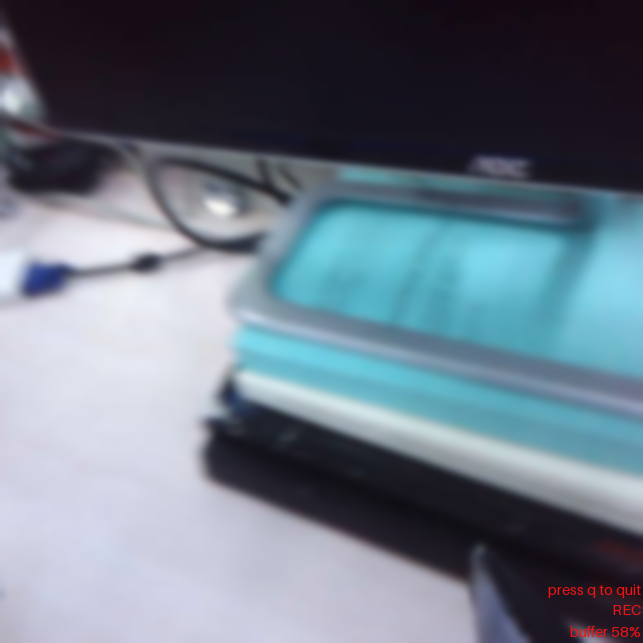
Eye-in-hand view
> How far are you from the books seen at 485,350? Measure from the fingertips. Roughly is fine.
24 centimetres
